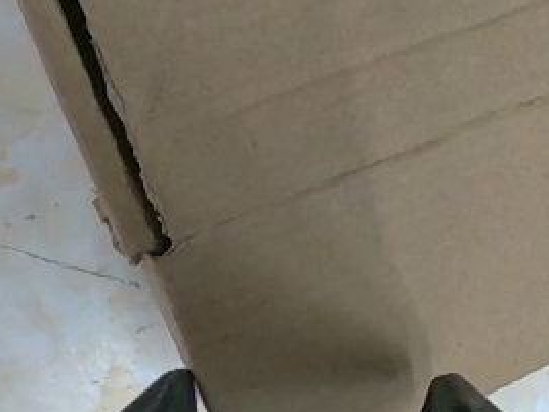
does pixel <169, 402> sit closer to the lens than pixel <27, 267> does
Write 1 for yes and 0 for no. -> 1
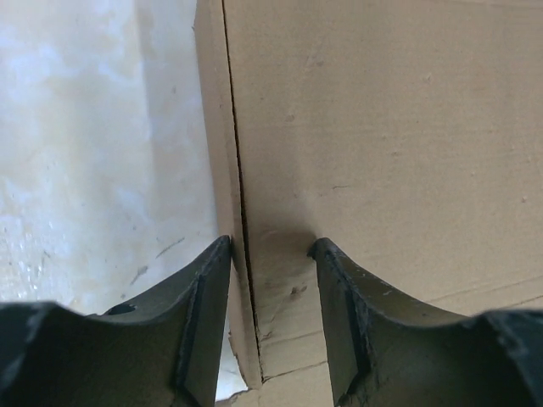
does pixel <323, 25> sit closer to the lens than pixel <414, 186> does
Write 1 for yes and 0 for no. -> 1
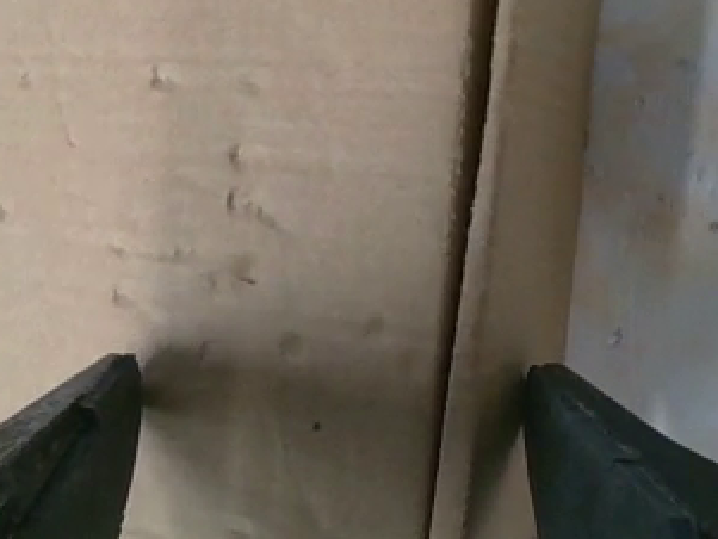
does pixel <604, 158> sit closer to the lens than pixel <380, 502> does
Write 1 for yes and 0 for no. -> 0
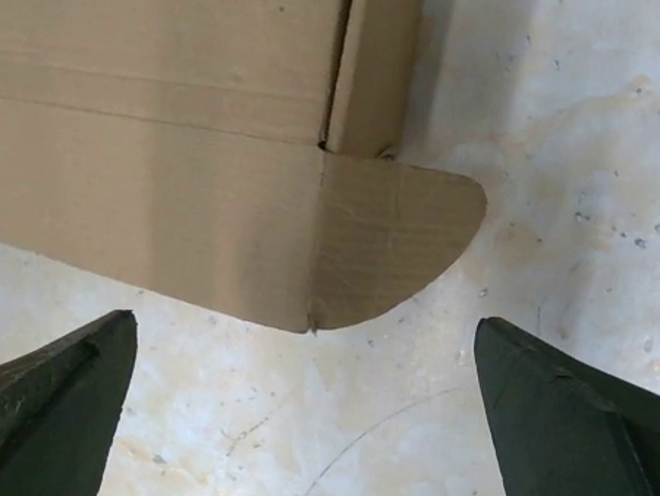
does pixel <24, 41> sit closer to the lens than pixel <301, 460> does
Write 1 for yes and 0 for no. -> 1
